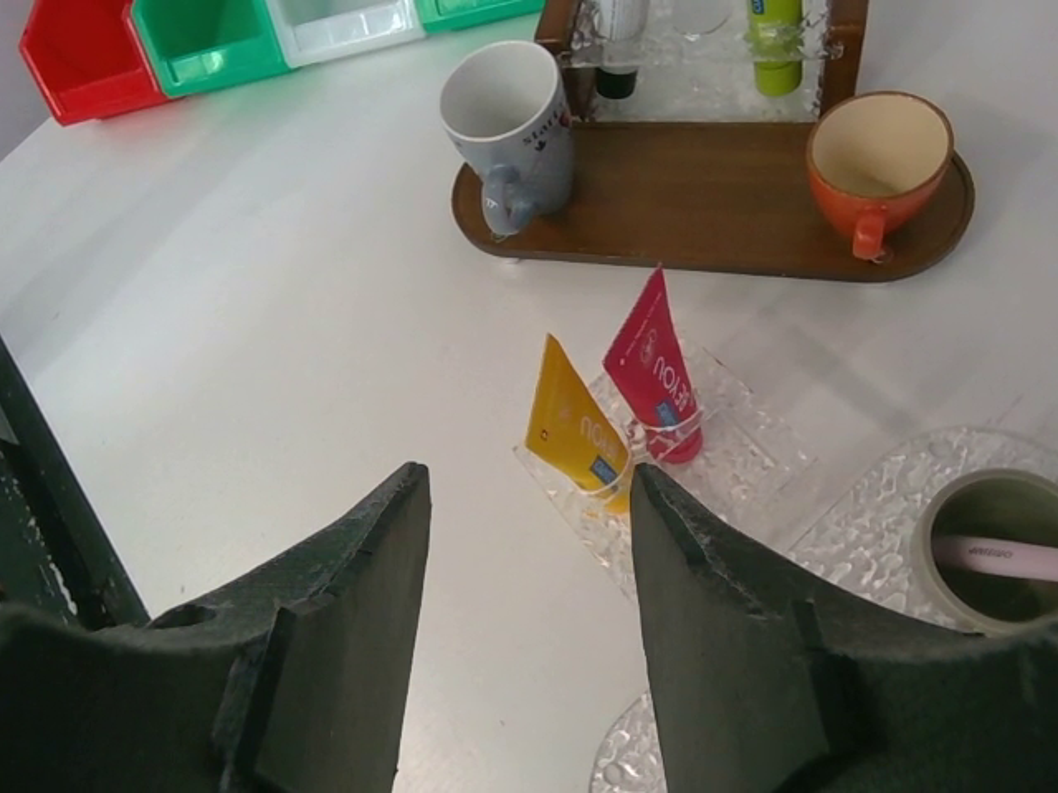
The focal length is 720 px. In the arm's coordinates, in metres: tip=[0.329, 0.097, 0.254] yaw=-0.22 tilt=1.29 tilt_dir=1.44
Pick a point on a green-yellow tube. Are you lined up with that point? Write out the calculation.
Green-yellow tube: pixel (767, 40)
Going straight down, the gripper lands at: (678, 601)
Offset right in the image ~ 0.083 m
Offset up in the image ~ 0.303 m
Image right, in the arm's axes = (cos(yaw), sin(yaw)) = (cos(-0.22), sin(-0.22)) = (0.976, -0.218)
Image up, in the arm's axes = (-sin(yaw), cos(yaw)) = (0.218, 0.976)
Move = offset right * image right + offset up * image up = 0.083 * (0.976, -0.218) + 0.303 * (0.218, 0.976) = (0.147, 0.278) m
Target = tip + move = (0.329, 0.097) + (0.147, 0.278) = (0.476, 0.375) m
Length of the move = sqrt(0.147**2 + 0.278**2) = 0.314 m
Lined up (within 0.02 m)? 0.314 >= 0.02, so no
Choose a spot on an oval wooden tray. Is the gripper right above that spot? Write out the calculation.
Oval wooden tray: pixel (690, 199)
Going straight down, the gripper lands at: (678, 601)
Offset right in the image ~ 0.028 m
Offset up in the image ~ 0.230 m
Image right, in the arm's axes = (cos(yaw), sin(yaw)) = (cos(-0.22), sin(-0.22)) = (0.976, -0.218)
Image up, in the arm's axes = (-sin(yaw), cos(yaw)) = (0.218, 0.976)
Move = offset right * image right + offset up * image up = 0.028 * (0.976, -0.218) + 0.230 * (0.218, 0.976) = (0.077, 0.218) m
Target = tip + move = (0.329, 0.097) + (0.077, 0.218) = (0.406, 0.315) m
Length of the move = sqrt(0.077**2 + 0.218**2) = 0.231 m
Lined up (within 0.02 m)? 0.231 >= 0.02, so no
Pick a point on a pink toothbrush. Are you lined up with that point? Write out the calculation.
Pink toothbrush: pixel (1015, 560)
Going straight down, the gripper lands at: (678, 601)
Offset right in the image ~ 0.144 m
Offset up in the image ~ 0.006 m
Image right, in the arm's axes = (cos(yaw), sin(yaw)) = (cos(-0.22), sin(-0.22)) = (0.976, -0.218)
Image up, in the arm's axes = (-sin(yaw), cos(yaw)) = (0.218, 0.976)
Move = offset right * image right + offset up * image up = 0.144 * (0.976, -0.218) + 0.006 * (0.218, 0.976) = (0.142, -0.026) m
Target = tip + move = (0.329, 0.097) + (0.142, -0.026) = (0.471, 0.071) m
Length of the move = sqrt(0.142**2 + (-0.026)**2) = 0.144 m
Lined up (within 0.02 m)? 0.144 >= 0.02, so no
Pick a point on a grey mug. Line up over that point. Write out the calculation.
Grey mug: pixel (490, 83)
Going straight down, the gripper lands at: (678, 601)
Offset right in the image ~ -0.070 m
Offset up in the image ~ 0.273 m
Image right, in the arm's axes = (cos(yaw), sin(yaw)) = (cos(-0.22), sin(-0.22)) = (0.976, -0.218)
Image up, in the arm's axes = (-sin(yaw), cos(yaw)) = (0.218, 0.976)
Move = offset right * image right + offset up * image up = -0.070 * (0.976, -0.218) + 0.273 * (0.218, 0.976) = (-0.009, 0.282) m
Target = tip + move = (0.329, 0.097) + (-0.009, 0.282) = (0.320, 0.379) m
Length of the move = sqrt((-0.009)**2 + 0.282**2) = 0.282 m
Already lined up (within 0.02 m)? 0.282 >= 0.02, so no
